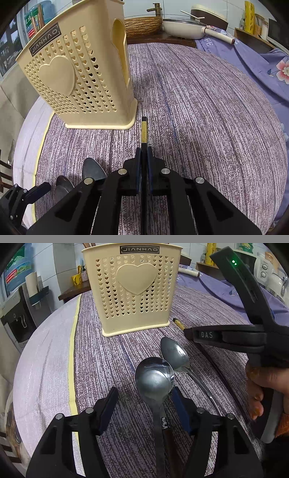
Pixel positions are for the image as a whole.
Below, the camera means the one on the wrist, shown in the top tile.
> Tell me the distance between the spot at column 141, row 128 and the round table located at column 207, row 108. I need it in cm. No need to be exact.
Just about 11 cm.
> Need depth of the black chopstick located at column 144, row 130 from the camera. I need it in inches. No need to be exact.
5 in, roughly.
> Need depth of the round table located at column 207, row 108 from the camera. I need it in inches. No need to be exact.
Looks like 6 in.
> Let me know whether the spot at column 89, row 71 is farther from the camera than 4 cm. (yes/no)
yes
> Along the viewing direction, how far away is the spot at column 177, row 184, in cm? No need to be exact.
Estimated at 6 cm.
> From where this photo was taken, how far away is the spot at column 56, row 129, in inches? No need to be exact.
Maybe 7 in.
